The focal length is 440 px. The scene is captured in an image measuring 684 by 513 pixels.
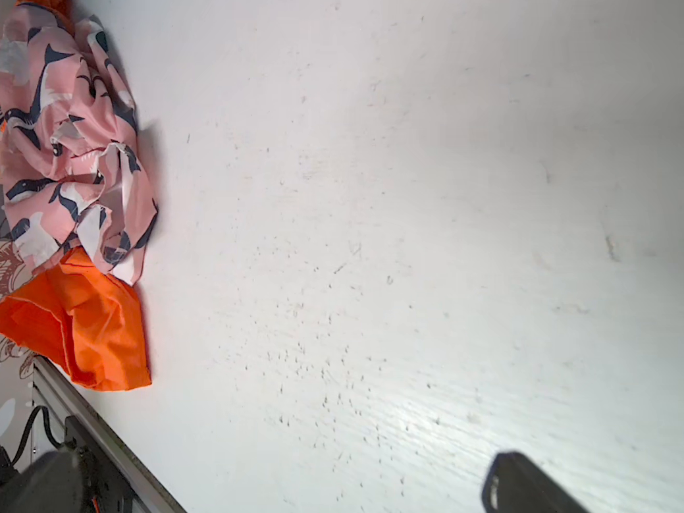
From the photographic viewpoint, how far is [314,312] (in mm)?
255

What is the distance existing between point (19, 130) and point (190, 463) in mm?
368

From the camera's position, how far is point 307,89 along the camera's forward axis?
25.3 centimetres

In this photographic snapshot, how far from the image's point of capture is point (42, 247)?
1.440ft

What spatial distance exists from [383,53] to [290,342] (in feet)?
0.523

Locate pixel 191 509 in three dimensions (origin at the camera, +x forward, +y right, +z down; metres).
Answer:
(0.350, -0.121, 0.185)

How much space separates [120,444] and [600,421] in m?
0.451

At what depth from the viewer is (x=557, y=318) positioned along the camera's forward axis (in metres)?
0.176

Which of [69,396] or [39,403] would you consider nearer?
[69,396]

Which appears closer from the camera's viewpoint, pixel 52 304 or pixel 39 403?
pixel 52 304

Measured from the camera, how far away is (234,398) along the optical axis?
30.9cm

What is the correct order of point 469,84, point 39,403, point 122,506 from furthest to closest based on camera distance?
point 39,403
point 122,506
point 469,84

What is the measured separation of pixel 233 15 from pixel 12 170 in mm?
347

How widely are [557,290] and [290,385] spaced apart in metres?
0.157

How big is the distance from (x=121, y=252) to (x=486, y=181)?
296 millimetres

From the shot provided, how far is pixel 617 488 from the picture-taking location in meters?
0.168

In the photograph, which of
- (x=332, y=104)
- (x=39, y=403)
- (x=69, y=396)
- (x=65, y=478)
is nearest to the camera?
(x=65, y=478)

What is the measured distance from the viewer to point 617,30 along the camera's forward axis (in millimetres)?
160

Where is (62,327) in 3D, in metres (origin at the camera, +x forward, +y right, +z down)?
(0.433, -0.294, 0.070)

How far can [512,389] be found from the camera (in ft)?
0.617

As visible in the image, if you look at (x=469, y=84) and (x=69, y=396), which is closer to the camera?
(x=469, y=84)

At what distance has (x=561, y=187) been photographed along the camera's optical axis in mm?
174

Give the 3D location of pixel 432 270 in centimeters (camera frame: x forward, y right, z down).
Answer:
(20.8, 3.9, 0.5)
